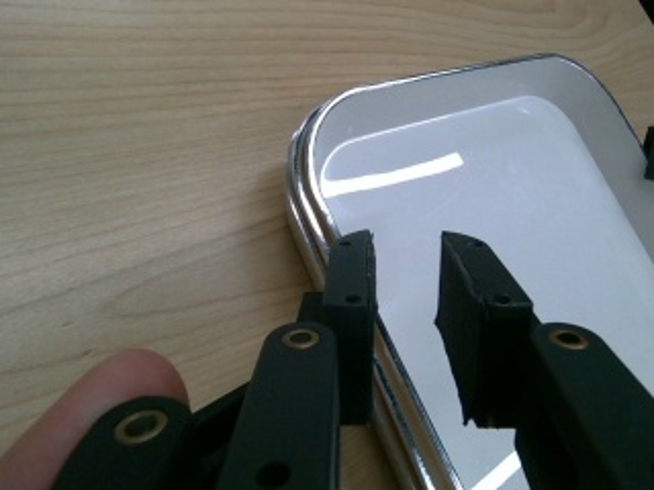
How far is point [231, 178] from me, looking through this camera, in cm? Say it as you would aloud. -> fourteen centimetres
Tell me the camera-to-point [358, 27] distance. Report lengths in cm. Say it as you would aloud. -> nineteen centimetres
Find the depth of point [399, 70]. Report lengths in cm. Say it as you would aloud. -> twenty centimetres
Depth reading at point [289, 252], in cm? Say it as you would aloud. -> fourteen centimetres
